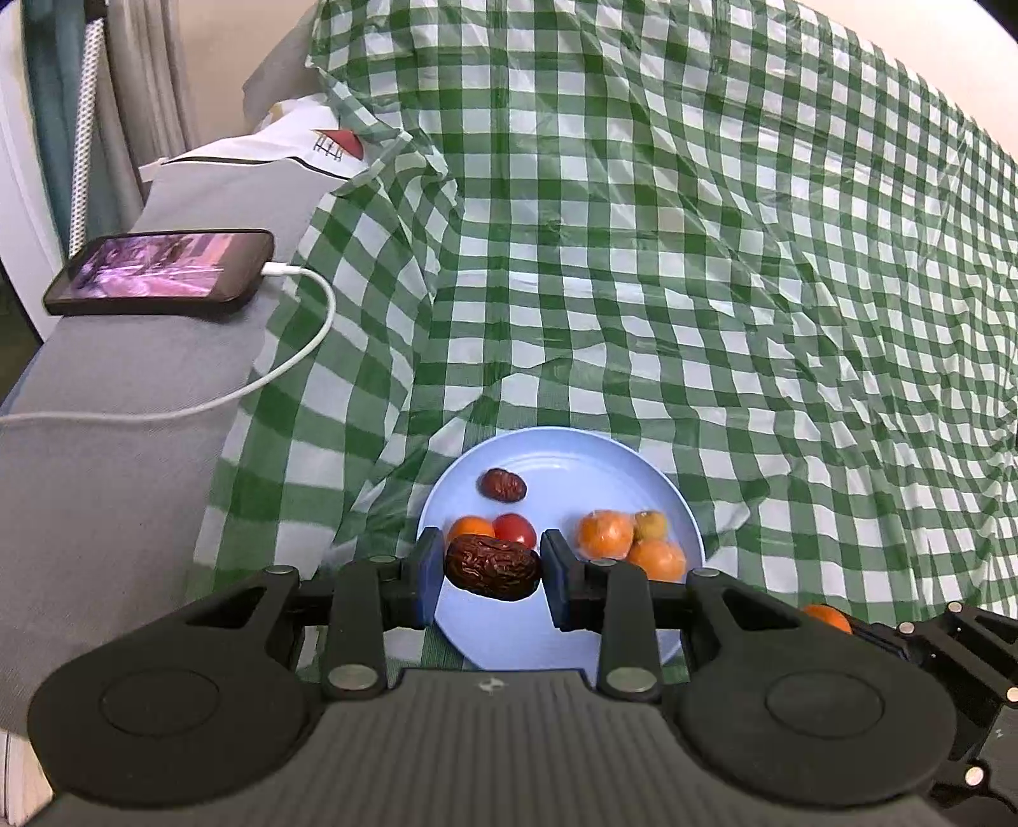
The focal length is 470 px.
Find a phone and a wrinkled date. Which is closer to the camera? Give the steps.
Phone: at (196, 271), depth ≈ 22.7 cm
Wrinkled date: at (489, 567), depth ≈ 13.5 cm
Comparison: 13.5 < 22.7
Closer: wrinkled date
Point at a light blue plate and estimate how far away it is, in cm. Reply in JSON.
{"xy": [574, 472], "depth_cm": 35.8}
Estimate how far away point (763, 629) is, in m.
0.075
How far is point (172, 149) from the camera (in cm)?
60.7
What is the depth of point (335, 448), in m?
0.271
